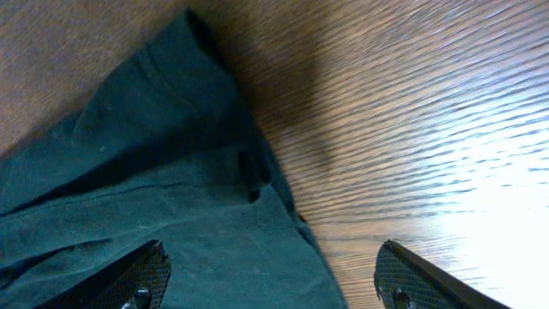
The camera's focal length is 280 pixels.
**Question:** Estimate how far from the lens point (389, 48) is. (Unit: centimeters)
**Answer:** Roughly 9.8 centimeters

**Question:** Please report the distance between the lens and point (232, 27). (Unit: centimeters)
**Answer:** Roughly 10.8 centimeters

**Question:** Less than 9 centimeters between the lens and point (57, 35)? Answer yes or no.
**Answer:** No

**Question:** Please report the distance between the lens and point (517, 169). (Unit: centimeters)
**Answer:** Roughly 10.5 centimeters

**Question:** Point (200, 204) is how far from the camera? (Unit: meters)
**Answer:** Roughly 0.132 meters

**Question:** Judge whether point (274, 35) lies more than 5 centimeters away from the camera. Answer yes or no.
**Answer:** Yes

